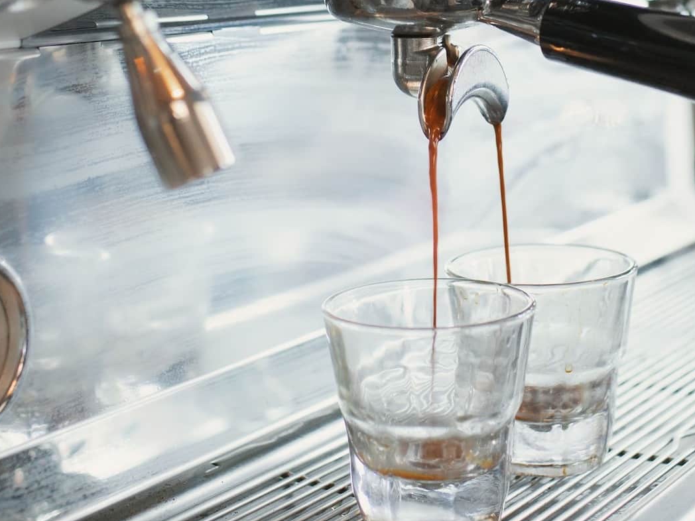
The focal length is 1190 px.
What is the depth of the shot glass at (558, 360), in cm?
52.6
